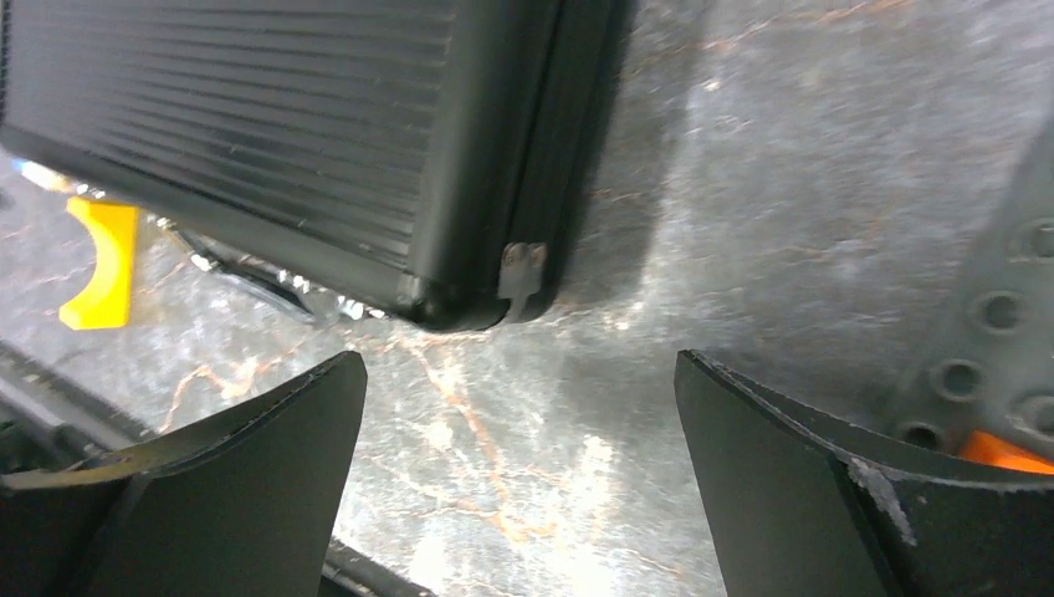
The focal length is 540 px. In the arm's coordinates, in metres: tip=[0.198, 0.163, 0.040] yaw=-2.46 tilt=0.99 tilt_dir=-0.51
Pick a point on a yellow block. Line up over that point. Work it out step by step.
Yellow block: at (97, 310)
Where the gripper would land: (569, 352)
Gap right in the picture ≈ -0.308 m
Gap up in the picture ≈ 0.014 m
Picture right, in the arm's axes = (cos(yaw), sin(yaw)) = (cos(-2.46), sin(-2.46)) = (-0.777, -0.630)
Picture up, in the arm's axes = (-sin(yaw), cos(yaw)) = (0.630, -0.777)
Move = gap right * picture right + gap up * picture up = -0.308 * (-0.777, -0.630) + 0.014 * (0.630, -0.777) = (0.248, 0.183) m
New position = tip + move = (0.198, 0.163) + (0.248, 0.183) = (0.446, 0.346) m
Distance to move = sqrt(0.248^2 + 0.183^2) = 0.308 m
Lined up before moving (within 0.02 m)? 0.308 >= 0.02, so no
